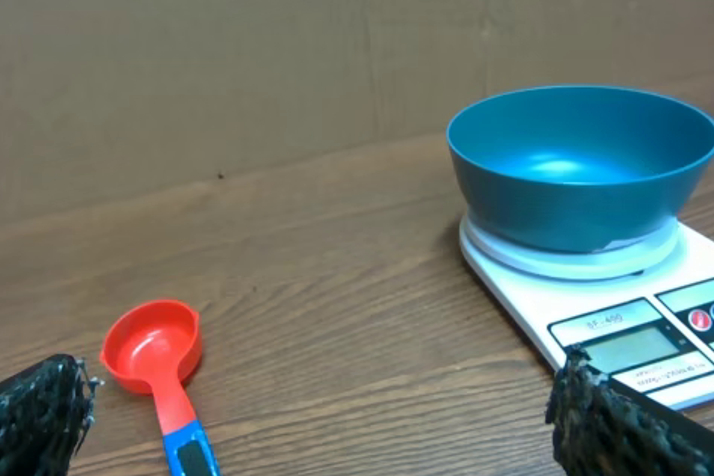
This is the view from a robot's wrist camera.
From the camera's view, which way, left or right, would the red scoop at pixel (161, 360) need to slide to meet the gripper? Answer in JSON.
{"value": "right"}
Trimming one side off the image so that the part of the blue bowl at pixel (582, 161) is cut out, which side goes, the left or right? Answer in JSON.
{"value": "right"}
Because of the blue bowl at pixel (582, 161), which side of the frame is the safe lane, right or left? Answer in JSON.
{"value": "left"}
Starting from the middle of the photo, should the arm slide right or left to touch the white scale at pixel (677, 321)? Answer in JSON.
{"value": "right"}
